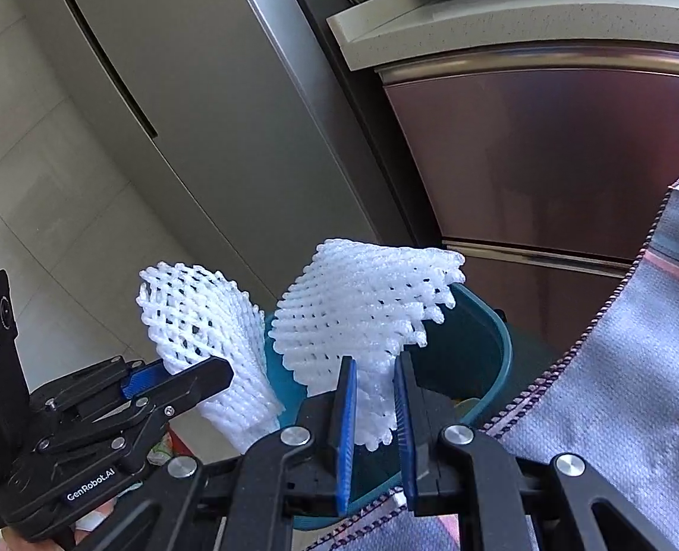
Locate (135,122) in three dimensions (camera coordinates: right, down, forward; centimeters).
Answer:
(-48.9, -35.9, 71.4)

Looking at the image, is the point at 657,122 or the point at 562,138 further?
the point at 562,138

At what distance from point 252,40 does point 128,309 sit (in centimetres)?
107.1

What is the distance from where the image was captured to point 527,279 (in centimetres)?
56.8

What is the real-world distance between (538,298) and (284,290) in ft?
2.16

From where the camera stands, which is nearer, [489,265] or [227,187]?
[489,265]

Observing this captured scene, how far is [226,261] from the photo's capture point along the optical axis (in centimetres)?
109.3

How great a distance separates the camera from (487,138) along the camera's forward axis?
0.43 metres

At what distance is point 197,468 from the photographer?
67mm

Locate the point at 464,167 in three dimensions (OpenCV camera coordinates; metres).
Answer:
(0.177, -0.156, 0.486)

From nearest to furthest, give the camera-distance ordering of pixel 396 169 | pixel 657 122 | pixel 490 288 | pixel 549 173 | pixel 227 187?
pixel 657 122
pixel 549 173
pixel 396 169
pixel 490 288
pixel 227 187

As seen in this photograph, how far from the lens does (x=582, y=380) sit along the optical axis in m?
0.12

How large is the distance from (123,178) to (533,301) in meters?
1.24

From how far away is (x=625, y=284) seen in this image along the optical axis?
132mm

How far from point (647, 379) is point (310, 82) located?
1.533 ft

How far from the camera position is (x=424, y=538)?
0.11 m

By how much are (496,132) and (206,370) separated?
42.5 cm

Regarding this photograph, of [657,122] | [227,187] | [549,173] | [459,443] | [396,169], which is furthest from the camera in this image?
[227,187]

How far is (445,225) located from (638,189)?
13.17 inches

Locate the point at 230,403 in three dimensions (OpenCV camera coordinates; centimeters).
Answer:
(-6.0, 6.9, 18.5)

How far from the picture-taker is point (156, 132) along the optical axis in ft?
2.30

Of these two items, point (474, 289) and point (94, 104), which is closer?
point (474, 289)

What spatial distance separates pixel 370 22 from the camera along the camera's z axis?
0.44 m
